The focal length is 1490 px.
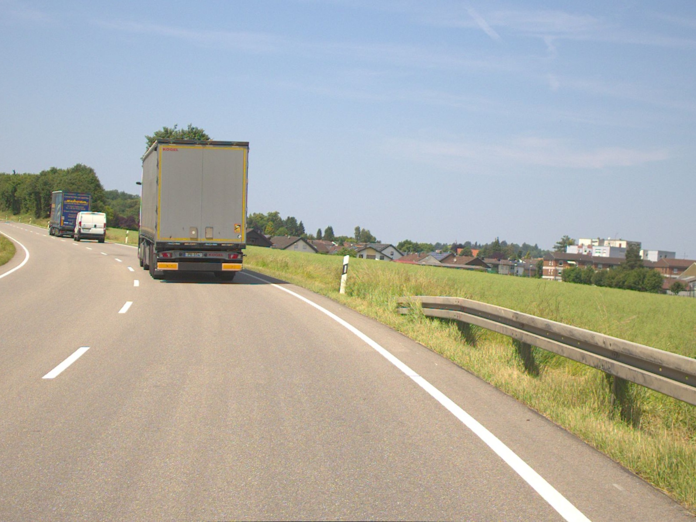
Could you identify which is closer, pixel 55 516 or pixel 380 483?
pixel 55 516

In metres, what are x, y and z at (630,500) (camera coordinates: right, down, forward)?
(1.63, 1.37, 8.64)

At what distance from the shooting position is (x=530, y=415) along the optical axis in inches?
501

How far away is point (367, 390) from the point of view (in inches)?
577

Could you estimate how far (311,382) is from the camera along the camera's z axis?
50.2 ft

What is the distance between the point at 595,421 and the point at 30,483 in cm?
494

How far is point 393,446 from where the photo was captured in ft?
35.5

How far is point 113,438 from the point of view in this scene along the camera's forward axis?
1112 centimetres

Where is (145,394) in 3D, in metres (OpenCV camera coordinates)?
(-1.90, 1.24, 13.92)

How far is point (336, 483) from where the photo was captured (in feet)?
30.1

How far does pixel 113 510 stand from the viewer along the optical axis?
8.20 m

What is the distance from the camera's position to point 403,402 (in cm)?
1362

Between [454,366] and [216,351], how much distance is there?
321 cm

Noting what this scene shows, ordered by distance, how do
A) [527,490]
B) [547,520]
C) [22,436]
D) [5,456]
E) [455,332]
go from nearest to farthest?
[547,520], [527,490], [5,456], [22,436], [455,332]

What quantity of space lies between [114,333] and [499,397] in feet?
29.8

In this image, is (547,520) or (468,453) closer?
(547,520)

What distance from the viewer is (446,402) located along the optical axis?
13.6 meters

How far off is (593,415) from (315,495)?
4235mm

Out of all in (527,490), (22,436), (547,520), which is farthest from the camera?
(22,436)

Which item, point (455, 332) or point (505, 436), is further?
point (455, 332)

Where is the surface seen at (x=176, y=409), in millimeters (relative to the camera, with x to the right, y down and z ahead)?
(-1467, 1265, 12761)

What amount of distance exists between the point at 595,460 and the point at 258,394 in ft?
15.4

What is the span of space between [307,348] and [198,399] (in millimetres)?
5939
